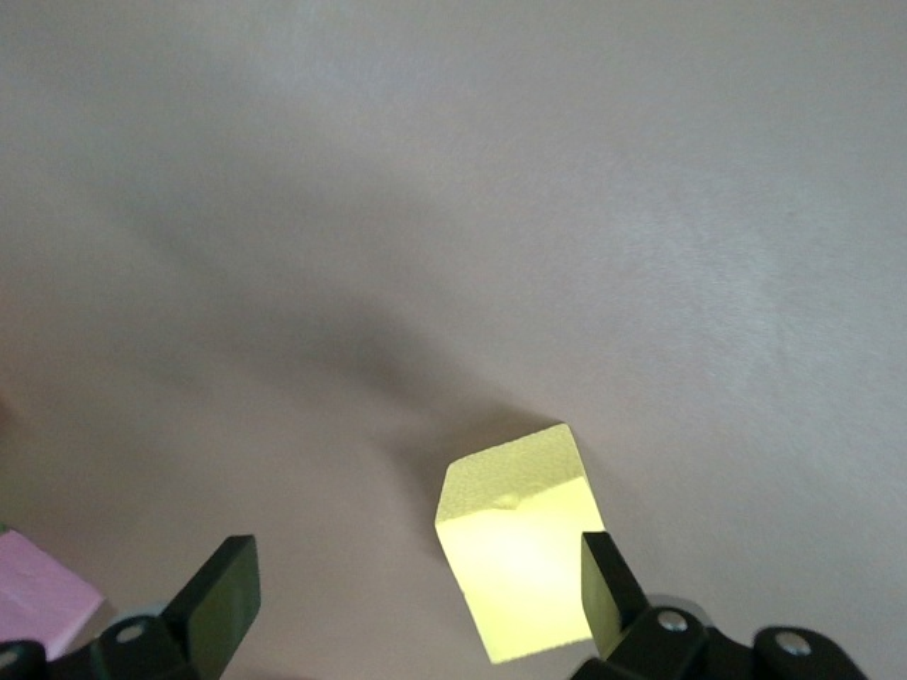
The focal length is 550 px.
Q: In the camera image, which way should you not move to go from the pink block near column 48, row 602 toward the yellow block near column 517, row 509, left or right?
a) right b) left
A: b
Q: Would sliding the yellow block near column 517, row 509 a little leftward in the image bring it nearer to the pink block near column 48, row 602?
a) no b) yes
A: b
